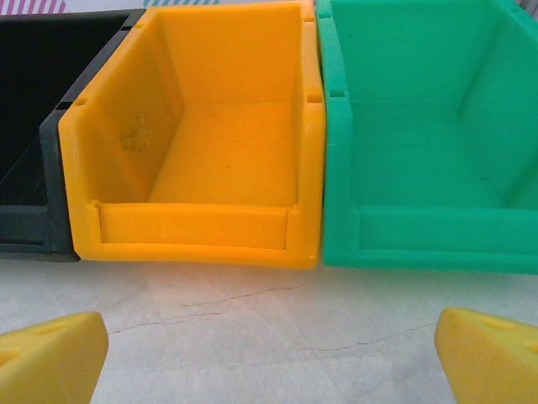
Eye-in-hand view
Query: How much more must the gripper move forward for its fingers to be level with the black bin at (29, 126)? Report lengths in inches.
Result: roughly 7.9 inches
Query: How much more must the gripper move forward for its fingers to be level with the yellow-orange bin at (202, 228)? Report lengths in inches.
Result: roughly 2.5 inches
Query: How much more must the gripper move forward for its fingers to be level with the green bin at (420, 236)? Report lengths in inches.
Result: roughly 2.2 inches
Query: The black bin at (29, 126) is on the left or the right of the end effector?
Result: left
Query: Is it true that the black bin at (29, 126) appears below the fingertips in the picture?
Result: no
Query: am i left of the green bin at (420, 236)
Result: yes
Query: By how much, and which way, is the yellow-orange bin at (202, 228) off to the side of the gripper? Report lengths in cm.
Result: 3.1 centimeters to the left
